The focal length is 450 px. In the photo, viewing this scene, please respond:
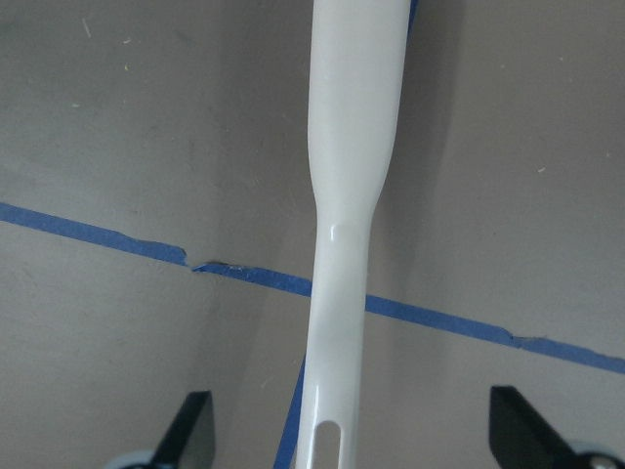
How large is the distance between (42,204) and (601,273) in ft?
1.024

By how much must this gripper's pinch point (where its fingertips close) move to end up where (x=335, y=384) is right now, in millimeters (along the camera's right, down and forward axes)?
(-2, 11, 49)

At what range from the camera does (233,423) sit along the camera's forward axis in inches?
10.80

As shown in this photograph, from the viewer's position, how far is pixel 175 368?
268mm

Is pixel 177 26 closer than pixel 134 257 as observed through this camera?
Yes

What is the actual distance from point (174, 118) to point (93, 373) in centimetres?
15.8

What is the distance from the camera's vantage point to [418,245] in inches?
9.89

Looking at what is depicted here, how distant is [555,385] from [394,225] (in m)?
0.137

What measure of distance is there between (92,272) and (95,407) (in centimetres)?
8.5

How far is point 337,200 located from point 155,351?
0.489 feet

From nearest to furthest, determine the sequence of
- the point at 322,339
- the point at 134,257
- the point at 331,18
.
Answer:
the point at 331,18 < the point at 322,339 < the point at 134,257

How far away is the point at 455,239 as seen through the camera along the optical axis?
25.0cm

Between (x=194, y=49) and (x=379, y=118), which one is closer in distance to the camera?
(x=379, y=118)

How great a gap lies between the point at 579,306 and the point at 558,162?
8.3 cm

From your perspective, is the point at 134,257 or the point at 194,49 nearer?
the point at 194,49

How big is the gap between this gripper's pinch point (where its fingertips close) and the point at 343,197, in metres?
0.083

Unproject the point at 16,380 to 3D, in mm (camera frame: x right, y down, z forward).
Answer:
(-179, 87, 270)

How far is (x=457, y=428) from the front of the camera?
10.74 inches

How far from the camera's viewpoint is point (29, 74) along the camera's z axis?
23.6 cm

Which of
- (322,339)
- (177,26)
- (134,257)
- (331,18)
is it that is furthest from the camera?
(134,257)

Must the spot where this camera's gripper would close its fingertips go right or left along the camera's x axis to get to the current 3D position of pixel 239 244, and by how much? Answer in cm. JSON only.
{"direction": "left", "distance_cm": 5.3}

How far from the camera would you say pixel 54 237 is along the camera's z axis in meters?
0.253

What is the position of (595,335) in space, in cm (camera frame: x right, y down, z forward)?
(16.2, 5.7, 25.9)

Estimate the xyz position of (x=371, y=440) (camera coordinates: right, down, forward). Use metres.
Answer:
(0.035, 0.124, 0.275)

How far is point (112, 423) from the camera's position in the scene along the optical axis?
0.903 feet

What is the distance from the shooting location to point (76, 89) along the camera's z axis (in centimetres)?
23.7

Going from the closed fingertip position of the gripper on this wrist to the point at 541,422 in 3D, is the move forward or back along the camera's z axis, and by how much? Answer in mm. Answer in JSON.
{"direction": "back", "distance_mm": 40}
